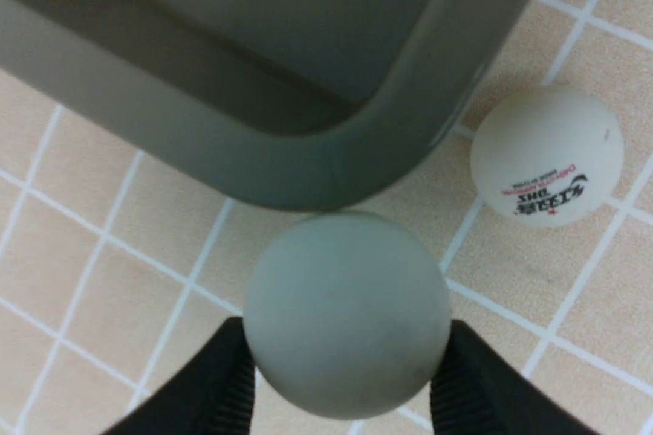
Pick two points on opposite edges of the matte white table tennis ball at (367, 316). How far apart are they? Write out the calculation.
Physical span ≈ 3.9 cm
Edges: (243, 316), (450, 316)
Apparent span = 450 − 243 = 207 px
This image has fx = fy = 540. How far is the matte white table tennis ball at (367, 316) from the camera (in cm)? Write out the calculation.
Distance = focal length × physical span / apparent span = 540 × 3.9 / 207 = 10.2 cm
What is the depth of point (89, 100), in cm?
11.0
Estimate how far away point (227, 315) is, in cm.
20.4
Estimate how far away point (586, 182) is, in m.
0.140
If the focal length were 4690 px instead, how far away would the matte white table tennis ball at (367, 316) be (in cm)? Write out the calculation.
Distance = focal length × physical span / apparent span = 4690 × 3.9 / 207 = 88.4 cm
